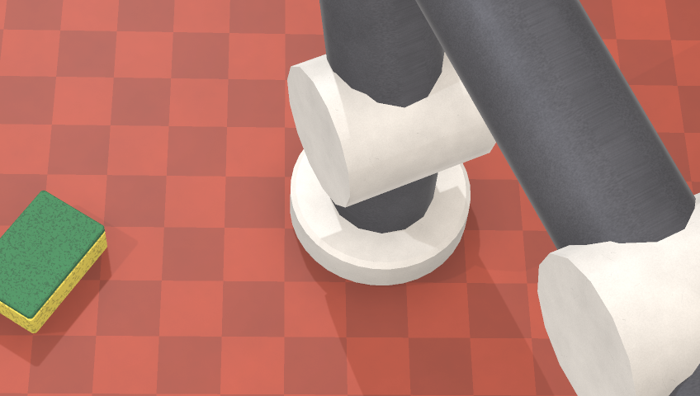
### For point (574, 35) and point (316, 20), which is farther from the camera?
point (316, 20)

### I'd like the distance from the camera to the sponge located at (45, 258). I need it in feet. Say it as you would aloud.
four feet

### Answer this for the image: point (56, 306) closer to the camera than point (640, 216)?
no

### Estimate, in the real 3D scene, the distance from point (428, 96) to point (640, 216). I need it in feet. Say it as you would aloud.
one foot

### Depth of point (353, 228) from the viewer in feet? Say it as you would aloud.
four feet

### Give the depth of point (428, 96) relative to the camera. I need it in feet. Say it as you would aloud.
four feet

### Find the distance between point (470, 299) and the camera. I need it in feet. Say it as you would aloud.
four feet

